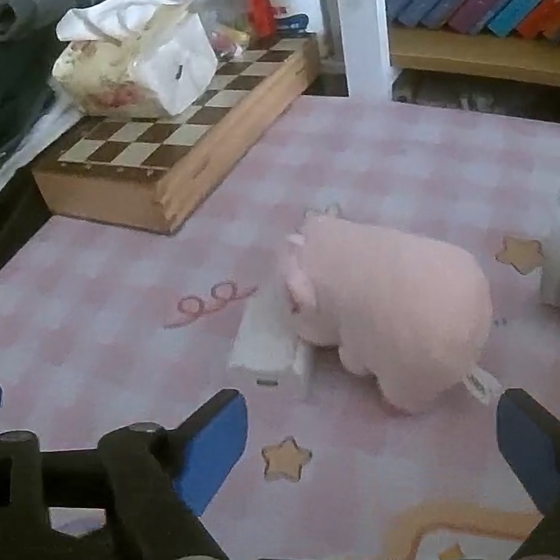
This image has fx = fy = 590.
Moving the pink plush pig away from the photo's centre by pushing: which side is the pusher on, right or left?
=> Left.
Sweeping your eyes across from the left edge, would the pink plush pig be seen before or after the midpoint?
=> After.
